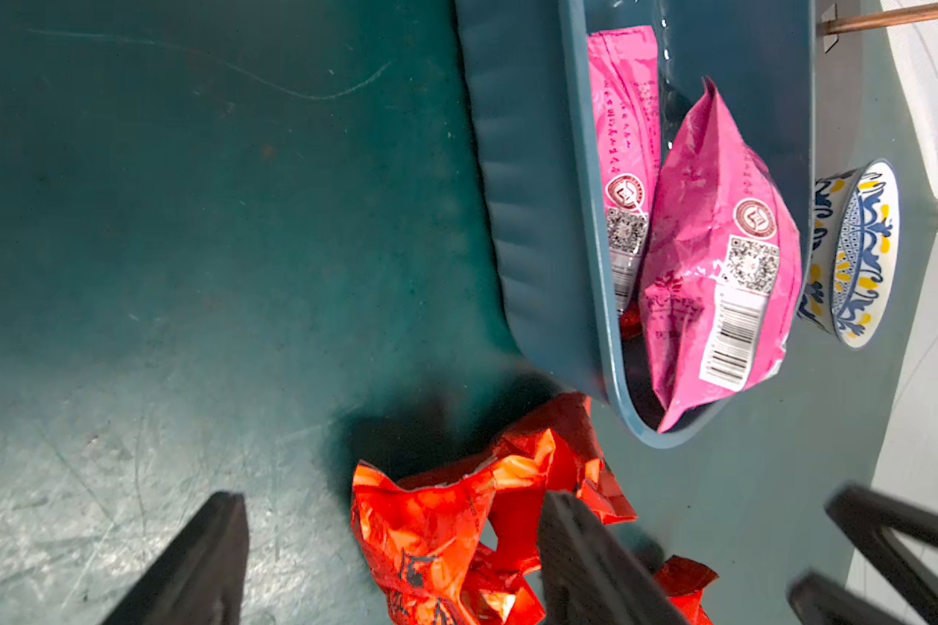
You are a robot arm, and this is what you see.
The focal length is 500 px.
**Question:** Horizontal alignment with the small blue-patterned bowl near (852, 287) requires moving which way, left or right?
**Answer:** Right.

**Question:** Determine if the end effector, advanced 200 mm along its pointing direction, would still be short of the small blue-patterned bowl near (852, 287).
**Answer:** Yes.

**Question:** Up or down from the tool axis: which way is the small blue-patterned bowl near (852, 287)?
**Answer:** Down.

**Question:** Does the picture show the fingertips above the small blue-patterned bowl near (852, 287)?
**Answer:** No.

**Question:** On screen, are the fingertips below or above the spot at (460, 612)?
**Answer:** Above.

